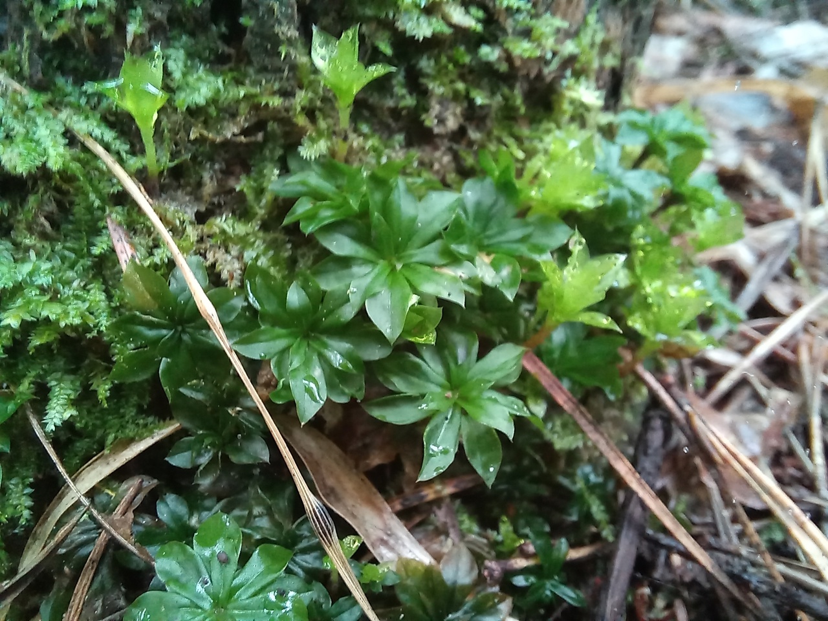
the dark green leaf seen at (217, 555) z distance from camera: 0.08 meters
the bright green new shoot seen at (141, 98) observed depth: 0.09 meters
distance camera to the curled dry leaf seen at (352, 494): 0.10 meters
3D dist the bright green new shoot seen at (141, 98) to the dark green leaf seen at (217, 555): 0.05 meters
